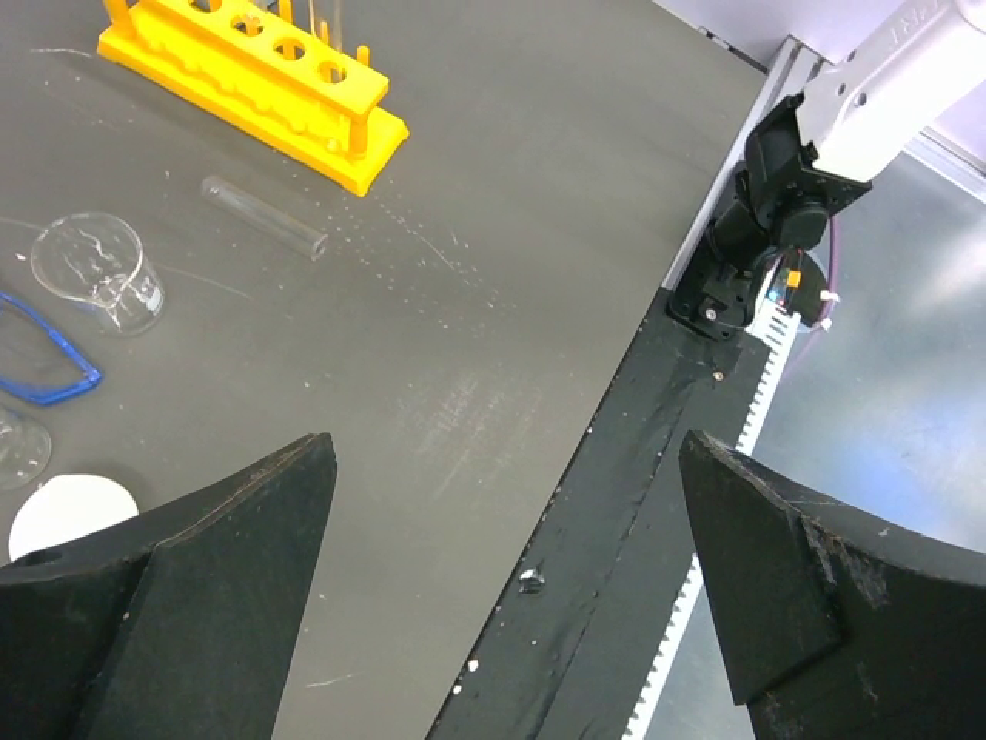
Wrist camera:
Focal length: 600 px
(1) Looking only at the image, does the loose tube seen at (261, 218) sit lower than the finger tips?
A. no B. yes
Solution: A
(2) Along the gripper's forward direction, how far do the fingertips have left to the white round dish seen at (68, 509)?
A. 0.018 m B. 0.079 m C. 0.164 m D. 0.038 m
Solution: B
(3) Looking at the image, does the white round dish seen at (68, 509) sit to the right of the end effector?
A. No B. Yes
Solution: A
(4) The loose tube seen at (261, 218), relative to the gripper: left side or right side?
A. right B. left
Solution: B
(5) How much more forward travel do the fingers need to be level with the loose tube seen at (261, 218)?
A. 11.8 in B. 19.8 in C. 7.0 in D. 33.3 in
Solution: A
